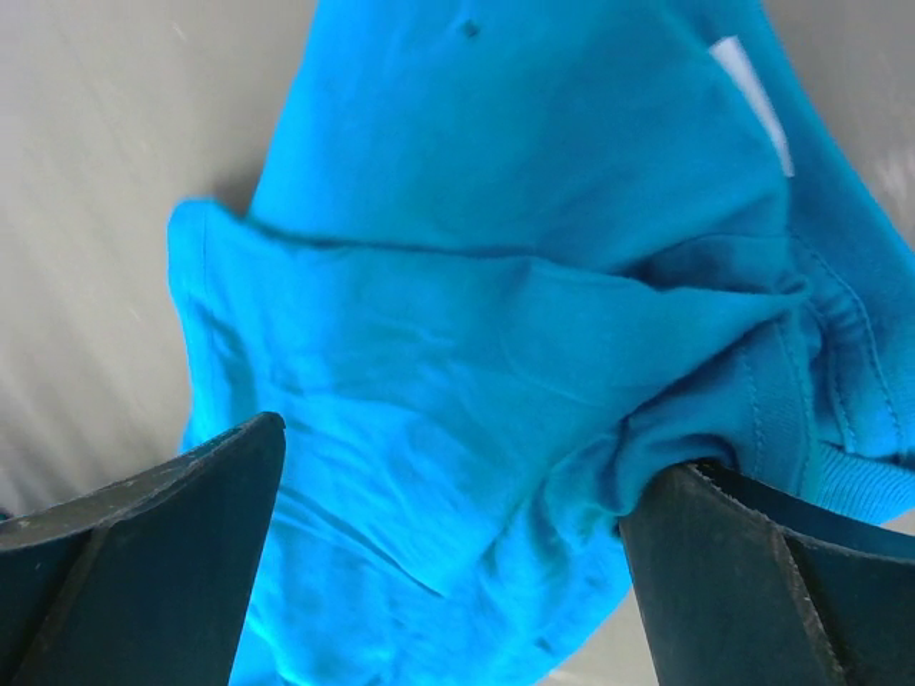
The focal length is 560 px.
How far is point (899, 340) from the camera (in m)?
0.103
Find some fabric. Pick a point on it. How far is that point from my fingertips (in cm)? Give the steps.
Where the fingertips would meet: pixel (443, 423), depth: about 14.9 cm
Fabric: pixel (529, 275), depth: about 12.3 cm
Forward = object depth - fingertip depth = 12.3 - 14.9 = -2.6 cm
Right of the fingertips: about 2.0 cm
Down from the fingertips: about -3.6 cm
Total distance = sqrt(forward^2 + right^2 + down^2) = sqrt((-2.6)^2 + 2.0^2 + (-3.6)^2) = 4.9 cm
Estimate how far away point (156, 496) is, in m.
0.087
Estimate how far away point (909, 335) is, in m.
0.102
